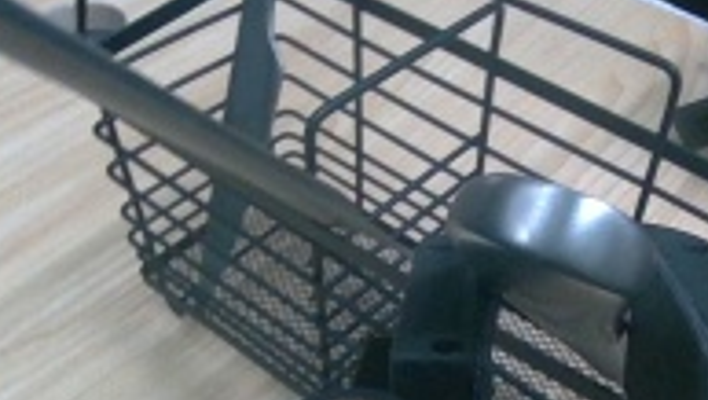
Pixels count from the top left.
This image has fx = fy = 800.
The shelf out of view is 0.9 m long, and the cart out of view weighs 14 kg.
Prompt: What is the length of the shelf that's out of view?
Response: The shelf is 0.9 m long.

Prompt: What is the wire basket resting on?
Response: The wire basket is on a light surface with a wood-grain look.

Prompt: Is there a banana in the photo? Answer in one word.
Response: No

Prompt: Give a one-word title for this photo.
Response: Basket

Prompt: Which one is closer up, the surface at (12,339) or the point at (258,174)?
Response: point at (258,174)

